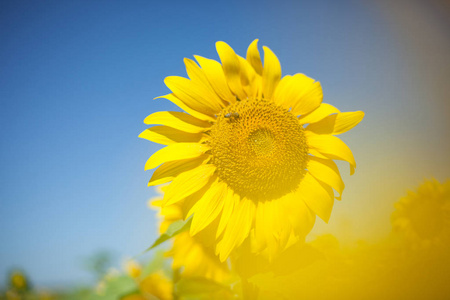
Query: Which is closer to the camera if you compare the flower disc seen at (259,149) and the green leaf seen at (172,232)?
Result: The green leaf.
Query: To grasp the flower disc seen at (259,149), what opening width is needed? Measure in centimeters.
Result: 9.1 centimetres.
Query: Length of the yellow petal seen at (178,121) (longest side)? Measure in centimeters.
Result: 6.0 centimetres.
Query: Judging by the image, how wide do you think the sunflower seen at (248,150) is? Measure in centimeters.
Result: 19.4 centimetres.
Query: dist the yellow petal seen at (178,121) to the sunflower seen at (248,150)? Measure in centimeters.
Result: 7.2 centimetres.
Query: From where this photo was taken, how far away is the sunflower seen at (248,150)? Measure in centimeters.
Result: 40.5 centimetres.
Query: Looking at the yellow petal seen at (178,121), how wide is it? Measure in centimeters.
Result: 1.5 centimetres.
